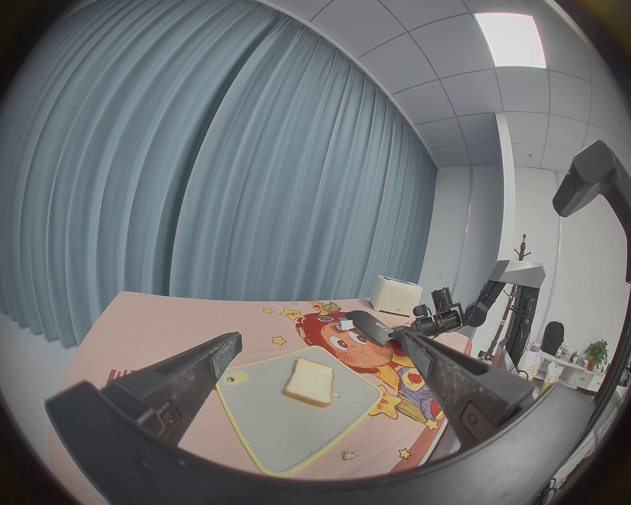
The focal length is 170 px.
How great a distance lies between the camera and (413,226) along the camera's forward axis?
6.886 ft

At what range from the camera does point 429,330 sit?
38.5 centimetres

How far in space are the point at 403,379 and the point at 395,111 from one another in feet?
8.038

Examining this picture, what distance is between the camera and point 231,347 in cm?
8.1

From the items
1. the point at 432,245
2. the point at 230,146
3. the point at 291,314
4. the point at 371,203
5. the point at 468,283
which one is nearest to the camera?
the point at 291,314

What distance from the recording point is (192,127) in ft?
2.136

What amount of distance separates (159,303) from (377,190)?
1.746m

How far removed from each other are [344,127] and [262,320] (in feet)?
4.899

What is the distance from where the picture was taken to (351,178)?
4.409ft

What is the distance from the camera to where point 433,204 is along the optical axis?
2.471 metres

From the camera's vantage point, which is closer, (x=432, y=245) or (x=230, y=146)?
(x=230, y=146)

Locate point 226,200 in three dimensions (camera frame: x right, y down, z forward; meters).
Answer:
(-0.487, -0.286, 0.861)

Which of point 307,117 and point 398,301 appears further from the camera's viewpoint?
point 307,117

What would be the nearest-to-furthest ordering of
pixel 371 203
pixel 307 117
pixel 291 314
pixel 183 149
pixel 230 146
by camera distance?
pixel 291 314 → pixel 183 149 → pixel 230 146 → pixel 307 117 → pixel 371 203

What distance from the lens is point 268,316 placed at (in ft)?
1.646

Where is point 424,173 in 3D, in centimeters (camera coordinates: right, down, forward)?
(159.6, -115.2, 210.8)

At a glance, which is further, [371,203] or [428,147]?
[428,147]

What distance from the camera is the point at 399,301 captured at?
738 millimetres

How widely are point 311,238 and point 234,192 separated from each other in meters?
0.603

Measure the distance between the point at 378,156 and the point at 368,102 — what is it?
0.567m

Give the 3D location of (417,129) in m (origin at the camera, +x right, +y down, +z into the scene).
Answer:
(1.374, -1.645, 1.779)

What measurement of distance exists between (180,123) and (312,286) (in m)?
1.360

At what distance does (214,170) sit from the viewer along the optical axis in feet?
2.629
